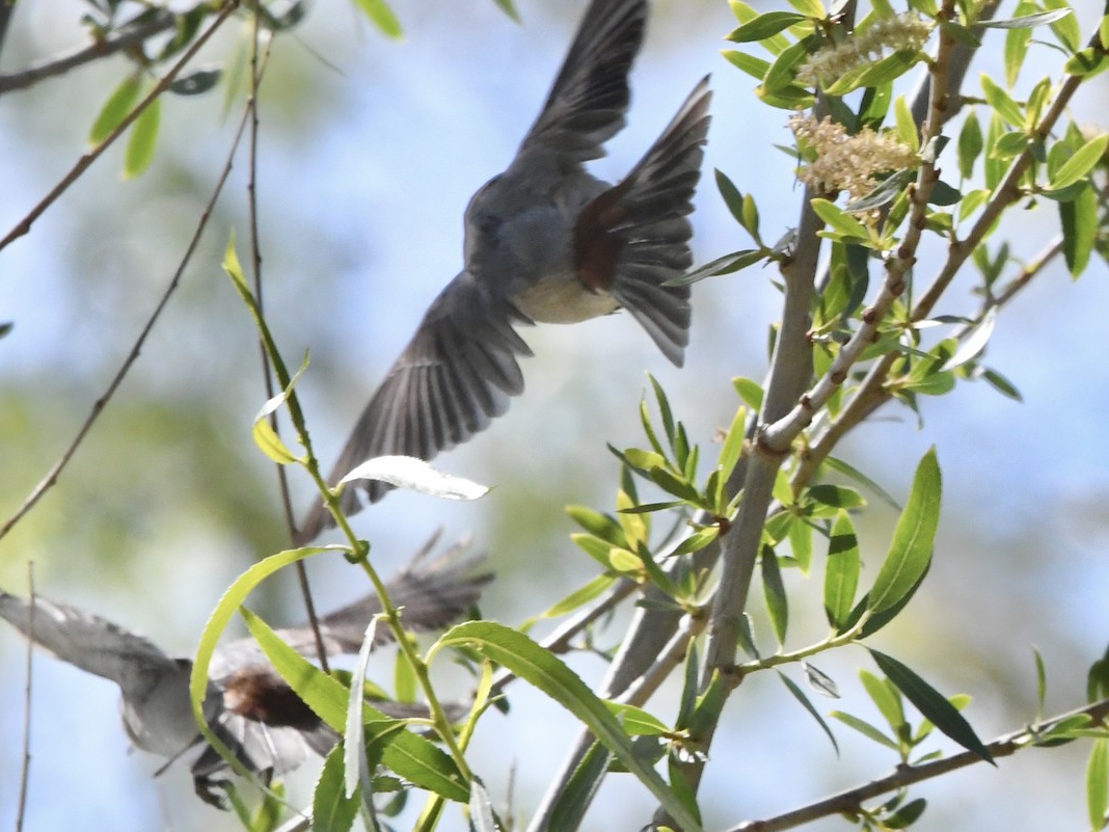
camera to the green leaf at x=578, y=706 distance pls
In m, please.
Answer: ~0.558 metres.
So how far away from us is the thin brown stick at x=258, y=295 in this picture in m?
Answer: ~0.693 metres.
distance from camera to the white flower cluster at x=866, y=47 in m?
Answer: ~0.575 metres.
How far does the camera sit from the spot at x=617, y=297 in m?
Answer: ~0.984 metres.
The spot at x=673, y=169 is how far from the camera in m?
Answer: ~0.946 metres.
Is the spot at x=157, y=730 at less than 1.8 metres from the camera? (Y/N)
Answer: Y.
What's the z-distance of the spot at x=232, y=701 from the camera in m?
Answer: ~0.995 metres.
